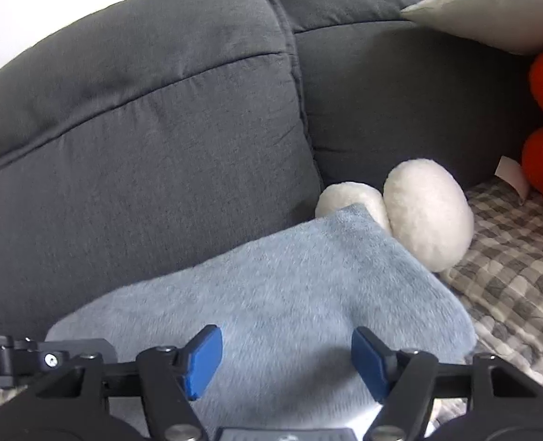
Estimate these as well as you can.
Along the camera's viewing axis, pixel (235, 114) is 14.9 inches out.
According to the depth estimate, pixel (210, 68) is 15.4 inches from the camera.
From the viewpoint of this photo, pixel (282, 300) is 7.7 inches away.
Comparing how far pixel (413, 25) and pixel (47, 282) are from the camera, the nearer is pixel (47, 282).
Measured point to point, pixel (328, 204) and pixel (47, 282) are 12.8 inches apart.
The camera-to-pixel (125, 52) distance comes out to 14.9 inches.
